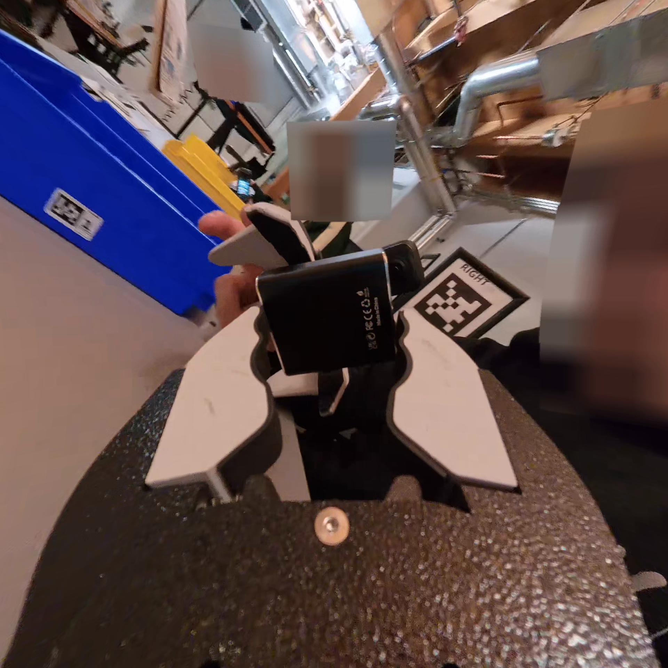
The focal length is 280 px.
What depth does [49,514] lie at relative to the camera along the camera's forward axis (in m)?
0.140

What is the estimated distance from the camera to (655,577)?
202mm

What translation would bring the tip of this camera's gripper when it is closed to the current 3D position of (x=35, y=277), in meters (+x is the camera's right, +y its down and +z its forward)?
(-0.245, -0.035, 0.087)

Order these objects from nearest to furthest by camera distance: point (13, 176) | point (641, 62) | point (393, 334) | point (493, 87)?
point (393, 334)
point (13, 176)
point (641, 62)
point (493, 87)

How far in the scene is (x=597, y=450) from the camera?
27.1cm

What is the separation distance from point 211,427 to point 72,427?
172 millimetres

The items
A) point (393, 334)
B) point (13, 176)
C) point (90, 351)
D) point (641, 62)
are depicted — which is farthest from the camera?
point (641, 62)

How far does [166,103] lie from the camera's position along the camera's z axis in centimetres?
93.7

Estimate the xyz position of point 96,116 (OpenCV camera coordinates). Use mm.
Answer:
(-329, -302, 388)

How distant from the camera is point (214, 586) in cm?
4.2

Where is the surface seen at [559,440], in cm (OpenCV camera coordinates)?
(23.1, 10.9, 28.7)

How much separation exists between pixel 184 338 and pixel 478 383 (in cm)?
32.6

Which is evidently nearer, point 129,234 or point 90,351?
point 90,351

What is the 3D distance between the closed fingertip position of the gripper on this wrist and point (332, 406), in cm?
4.8

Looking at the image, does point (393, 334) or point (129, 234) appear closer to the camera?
point (393, 334)

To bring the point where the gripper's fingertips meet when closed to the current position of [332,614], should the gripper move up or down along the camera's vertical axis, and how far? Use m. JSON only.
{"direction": "down", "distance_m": 0.051}

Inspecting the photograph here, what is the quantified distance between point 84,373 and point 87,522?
205 mm

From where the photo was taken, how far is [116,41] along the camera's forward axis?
3.060 metres

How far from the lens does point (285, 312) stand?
13.0 centimetres

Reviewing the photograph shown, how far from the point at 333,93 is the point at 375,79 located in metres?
1.613

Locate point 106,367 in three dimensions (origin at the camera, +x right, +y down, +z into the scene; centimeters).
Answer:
(-18.1, 2.7, 22.2)

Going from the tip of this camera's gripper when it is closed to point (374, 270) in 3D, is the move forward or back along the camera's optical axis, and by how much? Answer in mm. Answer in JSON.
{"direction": "back", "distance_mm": 21}

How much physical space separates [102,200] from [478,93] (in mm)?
3138

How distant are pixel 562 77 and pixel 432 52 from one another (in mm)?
1480

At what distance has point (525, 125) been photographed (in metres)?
3.058

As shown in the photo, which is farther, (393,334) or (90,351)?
(90,351)

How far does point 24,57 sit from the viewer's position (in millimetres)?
295
